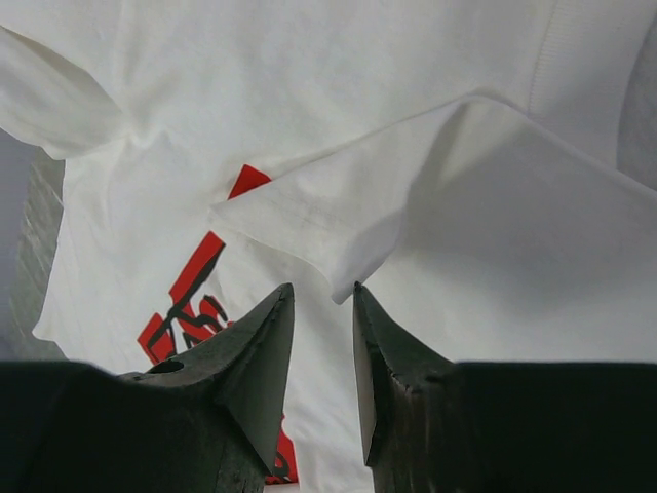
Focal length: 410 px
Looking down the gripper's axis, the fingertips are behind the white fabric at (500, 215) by 1.4 centimetres.
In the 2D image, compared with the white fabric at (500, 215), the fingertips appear lower.
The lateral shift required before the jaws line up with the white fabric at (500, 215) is 6.1 centimetres right.
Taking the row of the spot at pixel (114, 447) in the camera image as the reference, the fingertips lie above it.
